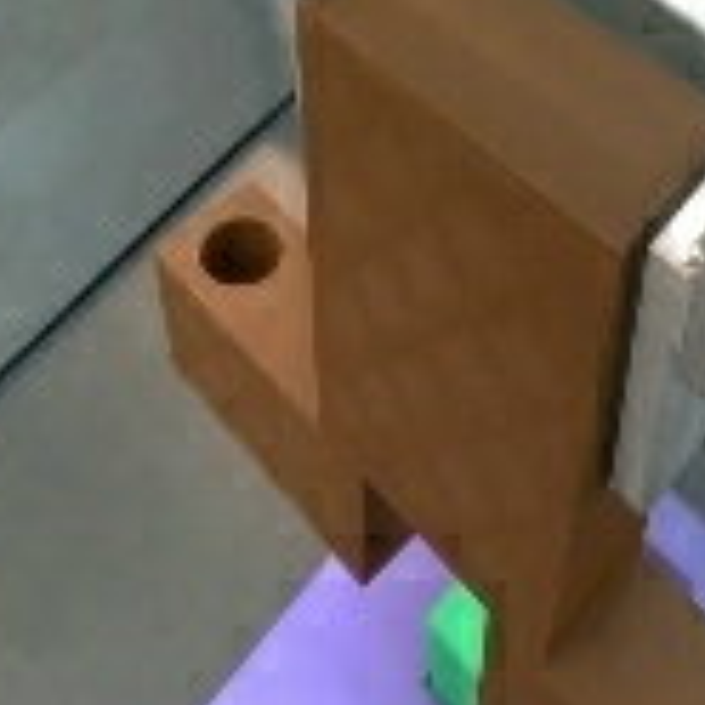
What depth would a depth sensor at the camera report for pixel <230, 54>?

60.0 cm

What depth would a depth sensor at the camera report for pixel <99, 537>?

48.7 cm

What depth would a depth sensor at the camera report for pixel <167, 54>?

58.3 cm

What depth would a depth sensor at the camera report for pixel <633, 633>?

15.5 cm

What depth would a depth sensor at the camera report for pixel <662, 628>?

15.6 cm

